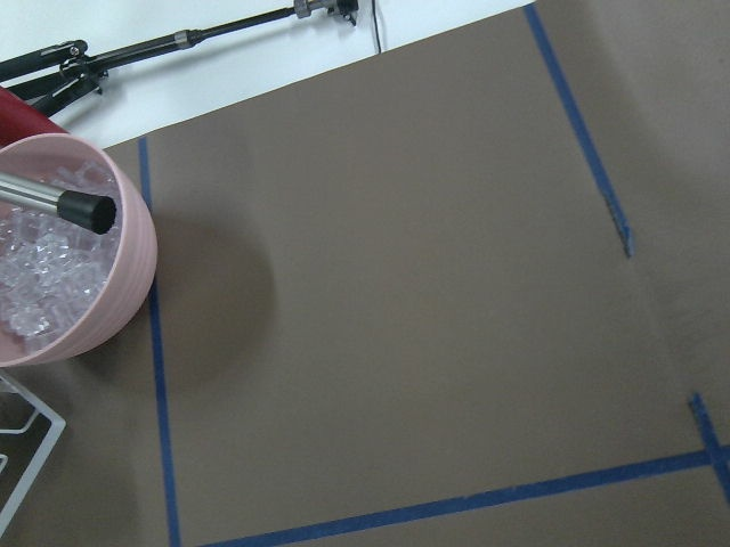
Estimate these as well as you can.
- Give me the range from the camera to pixel 672,206.
A) 15.4 inches B) 24.2 inches C) 60.1 inches D) 38.1 inches
- A
- What is the depth value of pixel 501,359?
A) 25.8 inches B) 9.2 inches C) 15.4 inches
- C
- What distance separates pixel 297,302 from the camera?
A) 35.1 inches B) 24.8 inches C) 12.3 inches D) 17.5 inches
- D
- Pixel 688,528 is how far from the camera?
A) 9.4 inches B) 13.3 inches
- B
- Calculate the distance from pixel 297,302 to pixel 472,130.
A) 4.7 inches B) 8.1 inches C) 1.5 inches D) 2.7 inches
- B
